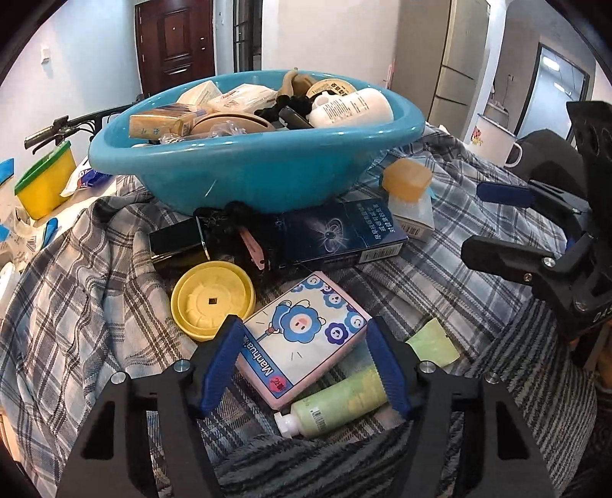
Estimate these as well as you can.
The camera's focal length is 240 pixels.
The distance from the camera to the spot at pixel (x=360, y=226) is 6.7 inches.
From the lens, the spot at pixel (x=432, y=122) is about 50.8 inches away.
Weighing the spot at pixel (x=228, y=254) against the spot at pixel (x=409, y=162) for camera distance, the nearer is the spot at pixel (x=228, y=254).
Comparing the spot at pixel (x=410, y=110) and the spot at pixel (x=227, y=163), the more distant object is the spot at pixel (x=410, y=110).
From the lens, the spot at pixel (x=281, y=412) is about 3.9 inches away.
